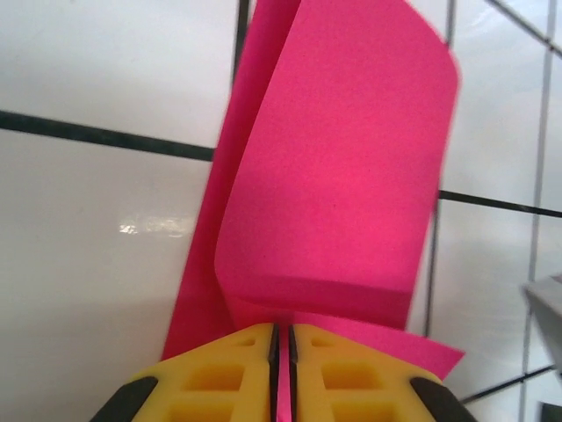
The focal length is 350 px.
I want to know how far the paper at (x=334, y=176) is from the camera. Use centimeters. Round it. Return JSON. -> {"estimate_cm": 12}
Ranking the spot at pixel (x=159, y=308) and the spot at pixel (x=384, y=289) by distance from the camera, which comes out farther? Return JSON. -> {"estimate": "spot at pixel (x=384, y=289)"}
Now find how far the paper at (x=334, y=176) is from the spot at pixel (x=532, y=341). Use centimeters. Round it. Return JSON. -> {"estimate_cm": 19}
What is the distance between the camera and the spot at pixel (x=280, y=152) in centimeters? Round it. Return JSON. -> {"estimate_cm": 11}
Based on this photo, what's the distance between the spot at pixel (x=159, y=308) and the spot at pixel (x=280, y=152) in centimeters? Round it. Return JSON. -> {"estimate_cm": 6}
Order the spot at pixel (x=532, y=341) and the spot at pixel (x=297, y=291) by distance to the camera: which is closest? Return JSON. -> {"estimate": "spot at pixel (x=297, y=291)"}
Length of the straight line joining the spot at pixel (x=297, y=291) and the spot at pixel (x=126, y=195) in centimeters? Round it. Return JSON. -> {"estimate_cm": 6}
From the camera, how far is the spot at pixel (x=111, y=148) in centimeters? Round it. Return JSON. -> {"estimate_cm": 8}
